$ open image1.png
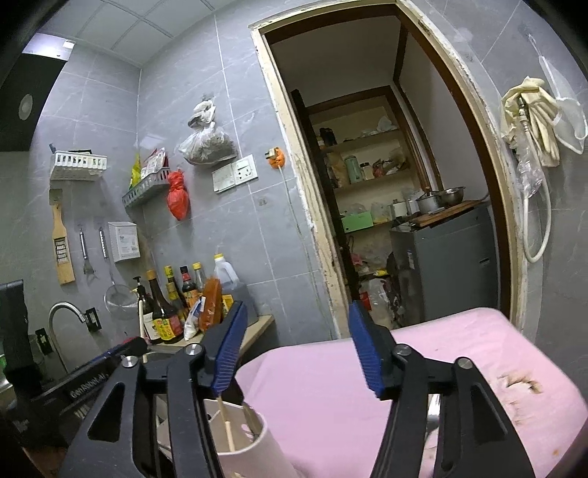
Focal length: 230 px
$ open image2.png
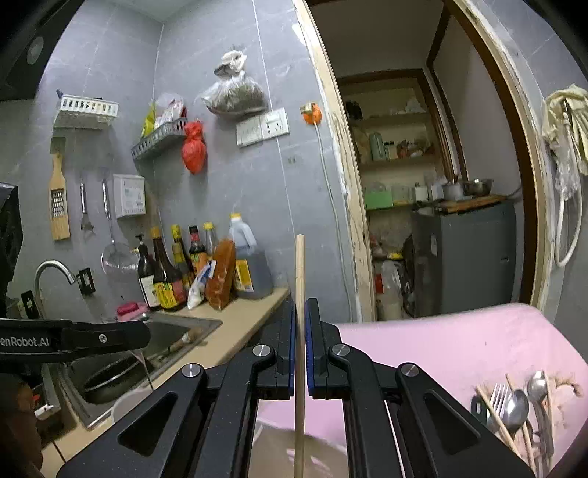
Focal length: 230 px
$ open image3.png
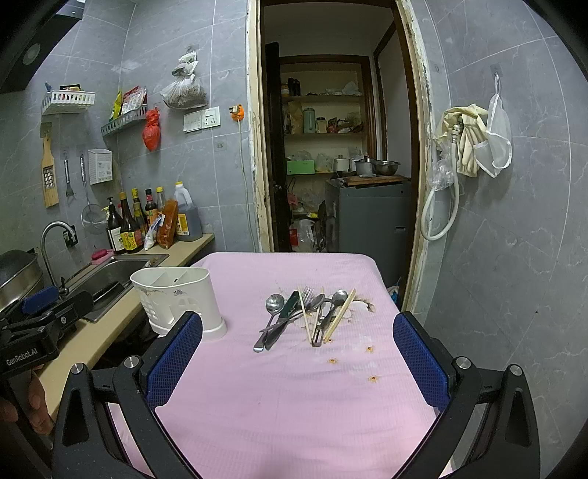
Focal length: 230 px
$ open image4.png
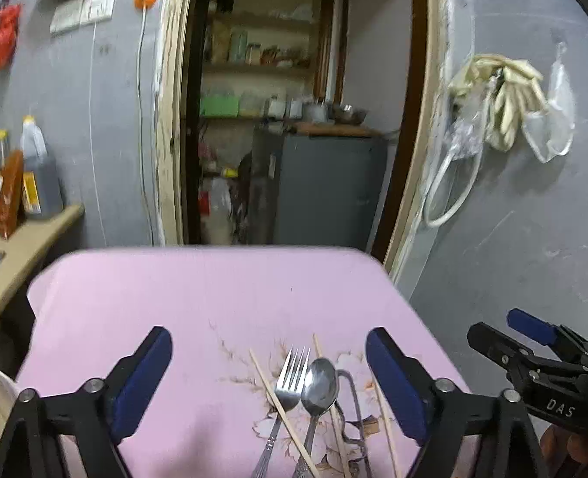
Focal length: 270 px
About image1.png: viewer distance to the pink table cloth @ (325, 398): 29.0 cm
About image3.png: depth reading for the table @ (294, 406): 25.7 cm
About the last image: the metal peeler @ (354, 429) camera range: 19.0 cm
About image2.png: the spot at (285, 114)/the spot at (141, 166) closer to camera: The spot at (285, 114)
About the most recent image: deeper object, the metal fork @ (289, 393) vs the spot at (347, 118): The spot at (347, 118)
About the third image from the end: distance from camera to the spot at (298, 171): 62.5 cm
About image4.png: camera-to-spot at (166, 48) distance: 42.7 cm
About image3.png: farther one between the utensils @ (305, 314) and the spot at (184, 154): The spot at (184, 154)
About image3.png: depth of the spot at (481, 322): 58.5 cm
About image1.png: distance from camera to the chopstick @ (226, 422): 16.0 cm
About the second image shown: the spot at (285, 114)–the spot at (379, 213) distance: 145.4 cm
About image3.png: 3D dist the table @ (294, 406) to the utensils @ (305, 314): 20.5 cm
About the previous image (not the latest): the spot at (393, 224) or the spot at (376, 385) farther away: The spot at (393, 224)
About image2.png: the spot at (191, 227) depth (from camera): 72.3 cm
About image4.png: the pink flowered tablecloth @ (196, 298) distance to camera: 30.1 cm
